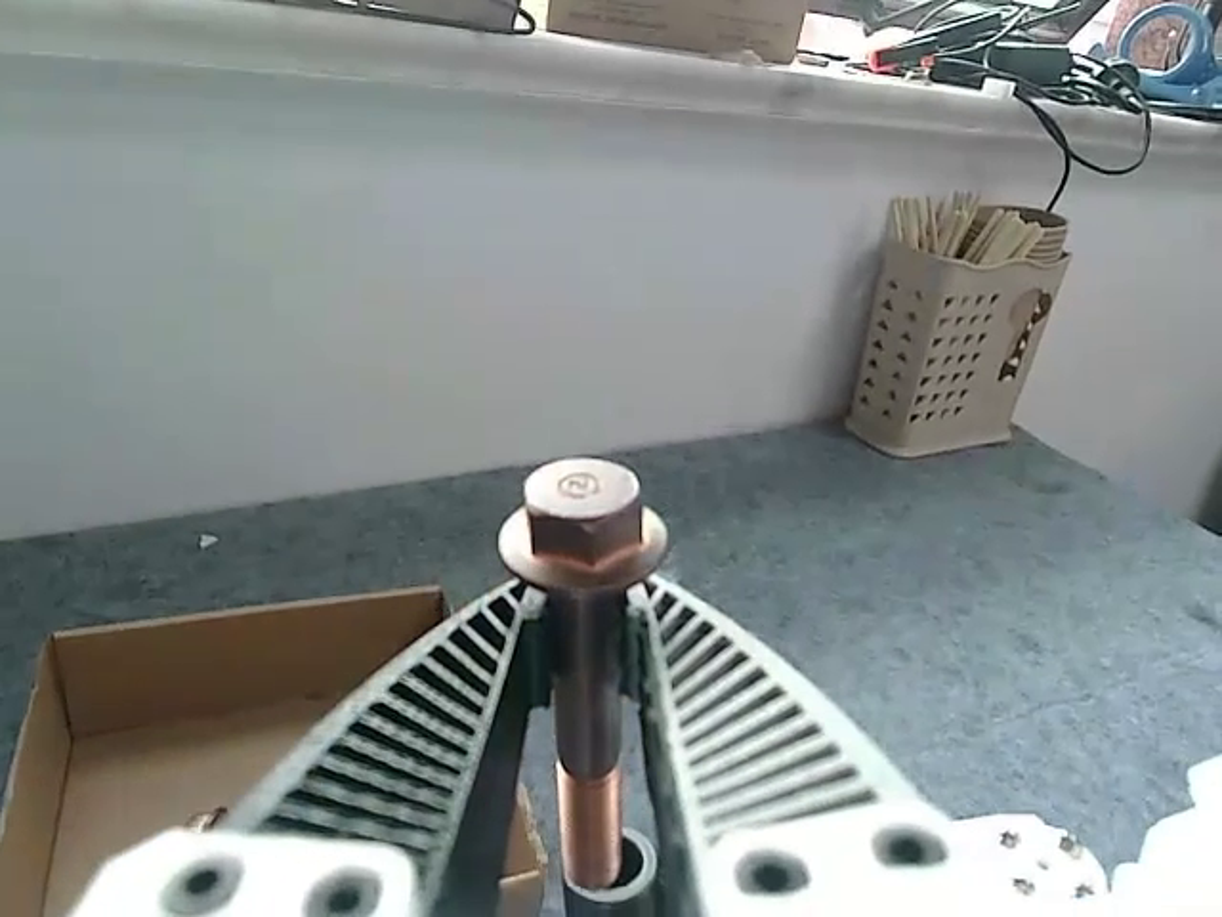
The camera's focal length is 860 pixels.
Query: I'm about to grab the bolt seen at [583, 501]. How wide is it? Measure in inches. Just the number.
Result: 0.6
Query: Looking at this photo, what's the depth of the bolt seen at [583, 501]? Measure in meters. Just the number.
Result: 0.117
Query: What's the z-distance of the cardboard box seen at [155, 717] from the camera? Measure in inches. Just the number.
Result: 14.0
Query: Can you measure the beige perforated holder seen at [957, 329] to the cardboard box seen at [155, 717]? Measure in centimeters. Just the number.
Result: 56.9
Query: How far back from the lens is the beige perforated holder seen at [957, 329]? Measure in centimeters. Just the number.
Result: 64.5
